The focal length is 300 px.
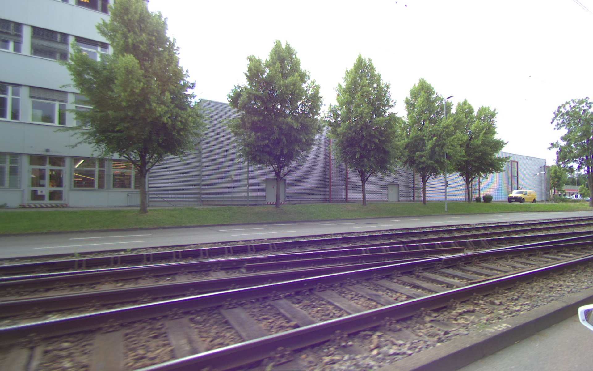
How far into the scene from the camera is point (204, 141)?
2739 cm

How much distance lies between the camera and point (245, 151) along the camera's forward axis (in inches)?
816

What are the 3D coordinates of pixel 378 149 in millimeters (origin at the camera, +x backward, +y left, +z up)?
(-27064, -7072, 3248)

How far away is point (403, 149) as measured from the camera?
100 ft

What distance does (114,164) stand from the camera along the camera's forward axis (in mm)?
23898

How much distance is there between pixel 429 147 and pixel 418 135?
1741 millimetres

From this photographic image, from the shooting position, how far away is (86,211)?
57.5ft

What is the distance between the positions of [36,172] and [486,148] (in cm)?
4666

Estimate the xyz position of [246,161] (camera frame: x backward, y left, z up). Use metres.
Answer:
(-24.25, 4.21, 2.02)

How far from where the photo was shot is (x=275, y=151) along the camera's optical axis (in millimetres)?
22893

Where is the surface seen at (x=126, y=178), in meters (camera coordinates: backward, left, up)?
(-24.35, 13.77, 0.73)

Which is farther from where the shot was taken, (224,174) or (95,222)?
(224,174)

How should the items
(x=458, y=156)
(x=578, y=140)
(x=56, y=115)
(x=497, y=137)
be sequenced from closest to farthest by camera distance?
(x=56, y=115), (x=458, y=156), (x=497, y=137), (x=578, y=140)

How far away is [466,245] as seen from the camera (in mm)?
8544

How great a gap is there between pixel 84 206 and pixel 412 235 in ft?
66.3

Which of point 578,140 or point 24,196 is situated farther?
point 578,140

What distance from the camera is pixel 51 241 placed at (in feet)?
33.8

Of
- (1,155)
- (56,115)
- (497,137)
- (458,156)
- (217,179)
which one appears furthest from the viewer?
(497,137)

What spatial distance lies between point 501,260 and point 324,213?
1669 centimetres

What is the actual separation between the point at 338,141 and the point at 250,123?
10009 millimetres

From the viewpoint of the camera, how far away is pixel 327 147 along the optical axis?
3455cm

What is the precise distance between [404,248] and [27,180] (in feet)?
83.2

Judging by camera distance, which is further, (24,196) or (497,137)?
(497,137)
